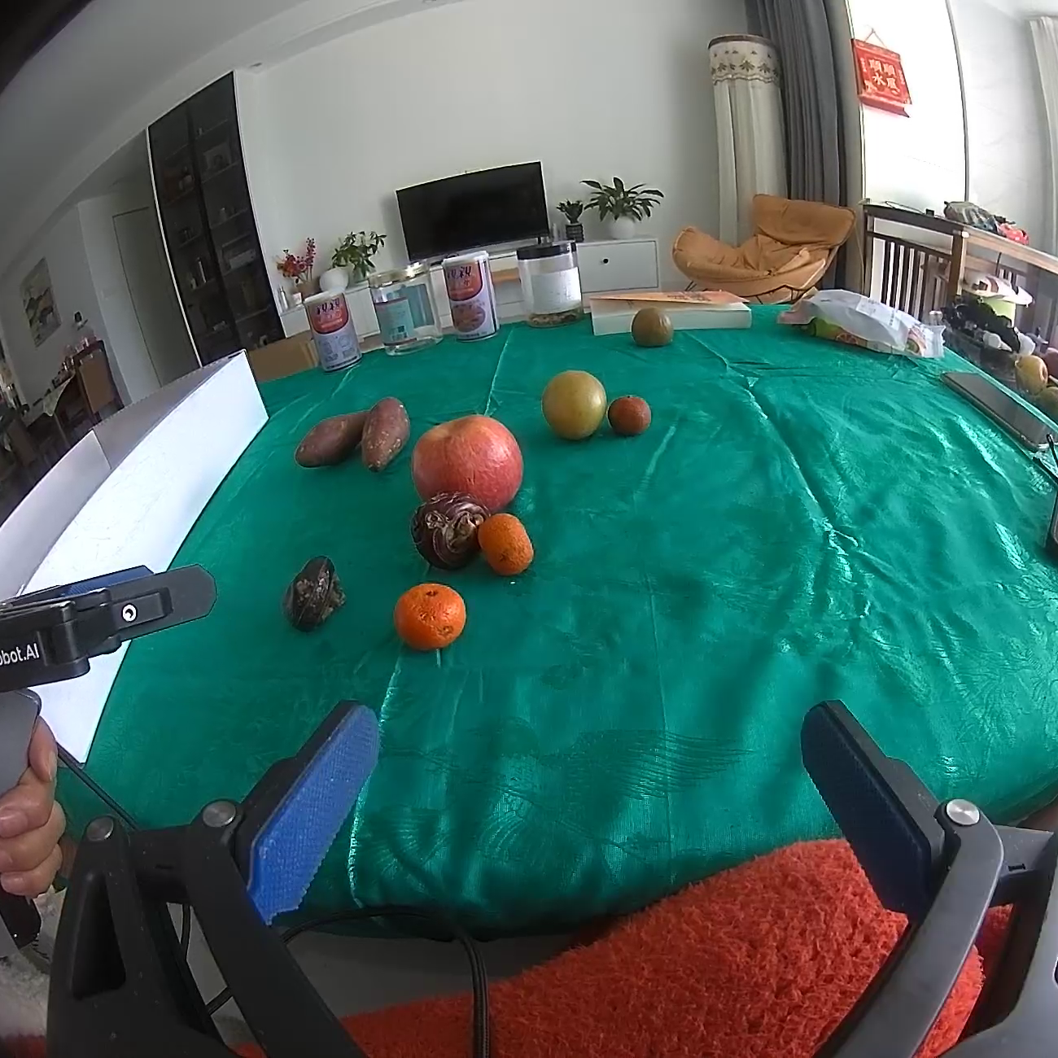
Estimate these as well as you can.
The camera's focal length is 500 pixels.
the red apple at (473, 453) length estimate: 7.0 cm
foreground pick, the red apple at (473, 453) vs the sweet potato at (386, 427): The red apple
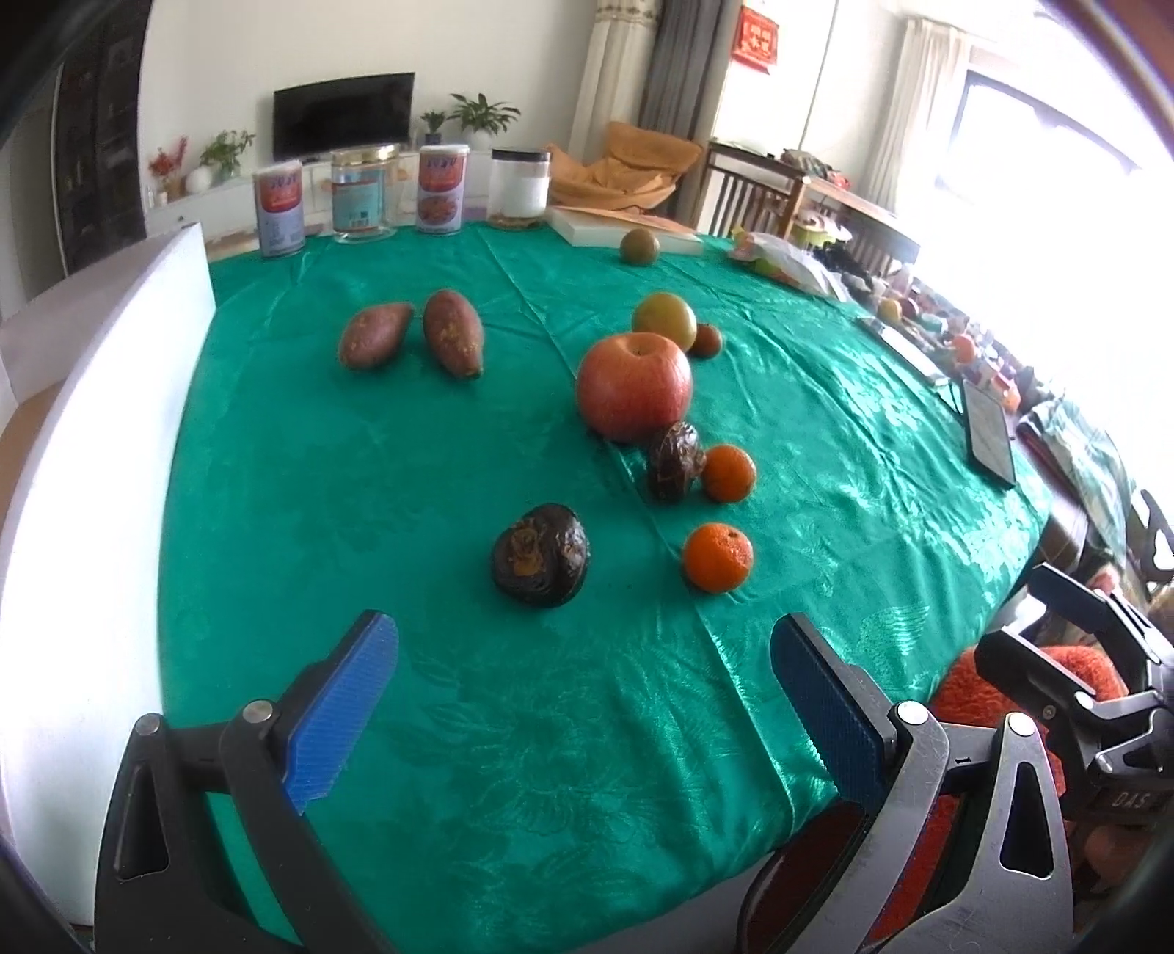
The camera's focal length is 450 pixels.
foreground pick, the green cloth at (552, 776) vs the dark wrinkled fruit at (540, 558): The green cloth
